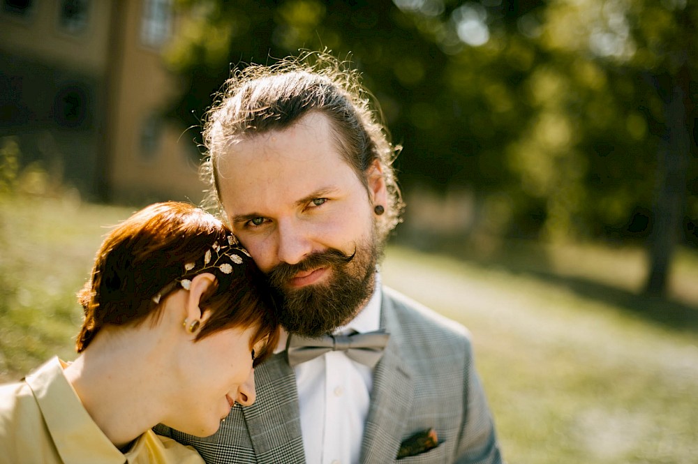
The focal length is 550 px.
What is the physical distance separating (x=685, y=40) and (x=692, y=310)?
234 inches

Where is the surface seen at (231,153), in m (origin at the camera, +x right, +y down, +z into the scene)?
(-0.45, -0.30, 2.12)

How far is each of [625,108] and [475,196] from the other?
1058 centimetres

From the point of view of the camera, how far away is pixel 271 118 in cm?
209

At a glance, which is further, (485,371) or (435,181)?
(435,181)

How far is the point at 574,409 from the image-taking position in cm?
543

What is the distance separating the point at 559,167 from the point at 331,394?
22512 mm

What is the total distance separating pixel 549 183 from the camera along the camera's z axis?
78.9 feet

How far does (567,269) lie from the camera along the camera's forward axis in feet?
53.7

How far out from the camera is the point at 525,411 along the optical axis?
16.8 feet

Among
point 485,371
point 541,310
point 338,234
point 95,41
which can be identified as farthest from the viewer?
point 95,41

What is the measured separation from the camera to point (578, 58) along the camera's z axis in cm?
1398

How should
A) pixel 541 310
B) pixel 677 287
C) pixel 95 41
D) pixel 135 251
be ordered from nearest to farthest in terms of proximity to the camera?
pixel 135 251 → pixel 541 310 → pixel 677 287 → pixel 95 41

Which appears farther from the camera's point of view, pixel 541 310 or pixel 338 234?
pixel 541 310

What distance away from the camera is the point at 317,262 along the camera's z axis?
6.89 feet

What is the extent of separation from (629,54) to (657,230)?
13.9 ft

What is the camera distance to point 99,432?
65.4 inches

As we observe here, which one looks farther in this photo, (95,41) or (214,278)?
(95,41)

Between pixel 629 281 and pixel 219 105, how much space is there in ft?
49.2

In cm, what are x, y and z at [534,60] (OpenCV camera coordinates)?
(719, -667, 2153)

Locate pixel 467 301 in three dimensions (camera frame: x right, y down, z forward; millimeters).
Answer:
(1952, 1151, 9148)

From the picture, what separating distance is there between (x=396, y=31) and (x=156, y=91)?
899cm

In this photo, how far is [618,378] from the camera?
6684mm
